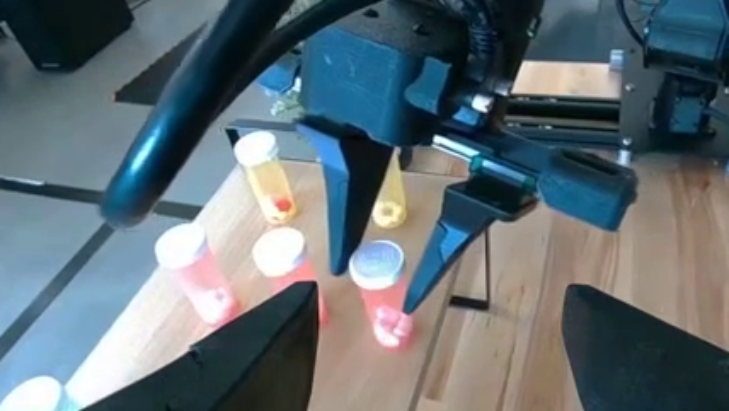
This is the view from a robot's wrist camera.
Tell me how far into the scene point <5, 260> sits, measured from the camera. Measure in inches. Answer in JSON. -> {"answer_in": 77.8}
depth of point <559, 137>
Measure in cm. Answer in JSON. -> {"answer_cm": 60.9}
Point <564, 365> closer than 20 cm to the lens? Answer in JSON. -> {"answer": false}
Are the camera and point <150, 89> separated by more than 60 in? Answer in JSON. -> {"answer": true}
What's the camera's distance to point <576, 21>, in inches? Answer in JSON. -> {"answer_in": 87.7}
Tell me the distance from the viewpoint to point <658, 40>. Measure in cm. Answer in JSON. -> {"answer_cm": 51.2}
